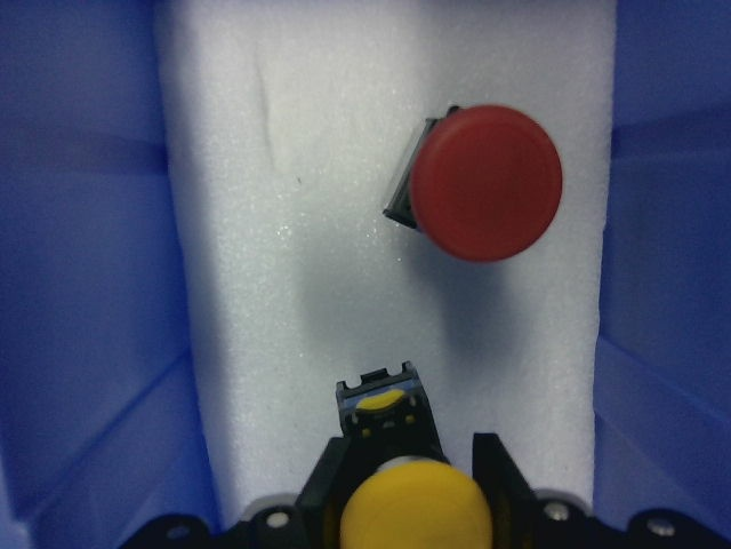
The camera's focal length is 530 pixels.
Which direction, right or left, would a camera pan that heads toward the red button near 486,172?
right
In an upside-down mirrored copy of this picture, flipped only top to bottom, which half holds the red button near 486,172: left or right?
right
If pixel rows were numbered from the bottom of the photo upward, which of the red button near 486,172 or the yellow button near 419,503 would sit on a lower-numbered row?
the yellow button
